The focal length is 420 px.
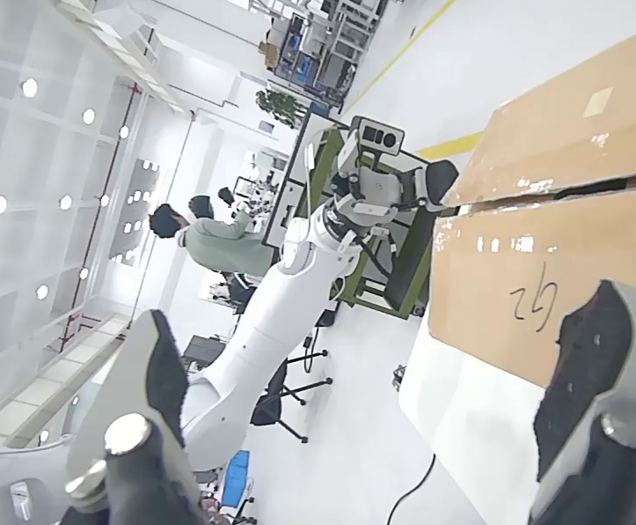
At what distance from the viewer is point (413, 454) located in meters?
1.772

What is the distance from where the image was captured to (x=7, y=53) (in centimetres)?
450.6

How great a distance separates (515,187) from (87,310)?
7.208 meters

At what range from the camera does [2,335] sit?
5.461 m

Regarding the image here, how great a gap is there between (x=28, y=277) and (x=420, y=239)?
18.129 feet

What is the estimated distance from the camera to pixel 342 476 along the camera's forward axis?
7.825 feet

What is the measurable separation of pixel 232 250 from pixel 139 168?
470.1cm

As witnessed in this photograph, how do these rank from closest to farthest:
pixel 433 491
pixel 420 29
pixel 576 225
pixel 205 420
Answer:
pixel 576 225, pixel 205 420, pixel 433 491, pixel 420 29

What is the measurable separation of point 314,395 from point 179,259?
3630 millimetres

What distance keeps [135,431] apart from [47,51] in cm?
621.6

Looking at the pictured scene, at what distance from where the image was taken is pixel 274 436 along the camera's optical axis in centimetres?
400.8

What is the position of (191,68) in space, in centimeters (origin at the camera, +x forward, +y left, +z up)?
(649.8, 186.2, 284.7)

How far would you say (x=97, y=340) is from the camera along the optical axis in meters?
6.362

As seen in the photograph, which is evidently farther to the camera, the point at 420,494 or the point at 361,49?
the point at 361,49

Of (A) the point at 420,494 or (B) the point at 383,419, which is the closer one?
(A) the point at 420,494

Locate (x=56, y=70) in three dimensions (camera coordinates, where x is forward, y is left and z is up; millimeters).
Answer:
(5223, 3020, 2214)

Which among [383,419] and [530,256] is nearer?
[530,256]

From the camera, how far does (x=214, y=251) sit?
2.654m

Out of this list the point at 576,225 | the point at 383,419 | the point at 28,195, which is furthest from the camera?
the point at 28,195

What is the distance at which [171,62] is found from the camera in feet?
21.370

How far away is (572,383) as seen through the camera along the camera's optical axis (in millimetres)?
79

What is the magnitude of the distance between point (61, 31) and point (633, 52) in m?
6.298

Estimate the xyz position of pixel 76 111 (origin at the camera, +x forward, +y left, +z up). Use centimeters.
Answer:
(570.4, 304.0, 190.6)
